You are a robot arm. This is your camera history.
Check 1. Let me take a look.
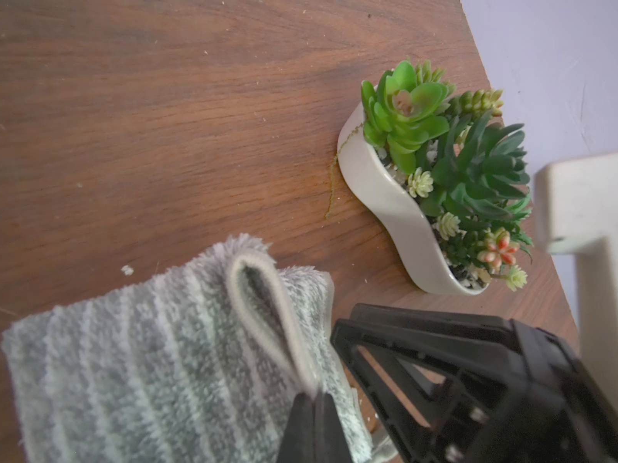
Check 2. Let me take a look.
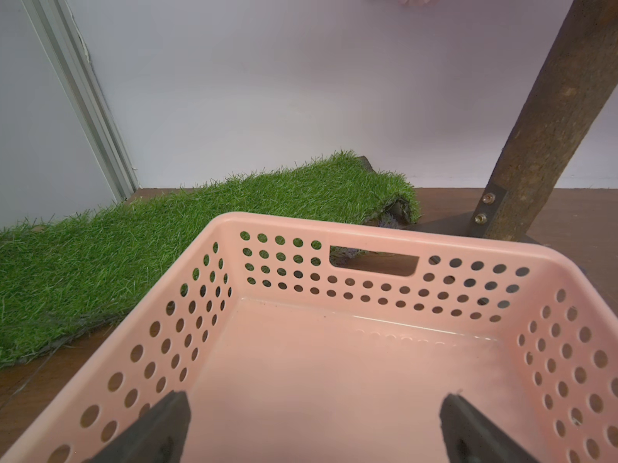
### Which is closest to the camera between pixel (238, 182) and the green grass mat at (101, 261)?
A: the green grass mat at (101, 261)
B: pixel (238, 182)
A

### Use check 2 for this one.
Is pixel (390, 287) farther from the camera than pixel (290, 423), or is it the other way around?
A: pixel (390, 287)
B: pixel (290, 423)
A

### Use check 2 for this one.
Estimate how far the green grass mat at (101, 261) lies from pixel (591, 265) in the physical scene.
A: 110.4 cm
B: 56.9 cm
B

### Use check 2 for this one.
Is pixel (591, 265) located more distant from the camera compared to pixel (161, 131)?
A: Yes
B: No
B

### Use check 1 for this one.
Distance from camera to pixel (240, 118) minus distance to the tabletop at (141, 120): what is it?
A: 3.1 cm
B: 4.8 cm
A

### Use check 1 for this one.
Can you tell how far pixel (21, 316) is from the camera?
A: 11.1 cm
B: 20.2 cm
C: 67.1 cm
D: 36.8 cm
A

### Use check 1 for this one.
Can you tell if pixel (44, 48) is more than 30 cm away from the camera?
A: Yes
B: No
B

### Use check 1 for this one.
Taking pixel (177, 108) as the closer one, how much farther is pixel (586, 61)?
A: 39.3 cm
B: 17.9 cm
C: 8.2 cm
B

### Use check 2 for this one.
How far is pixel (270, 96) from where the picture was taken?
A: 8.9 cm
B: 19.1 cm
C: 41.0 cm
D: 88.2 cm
C

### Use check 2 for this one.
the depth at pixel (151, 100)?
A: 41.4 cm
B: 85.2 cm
A

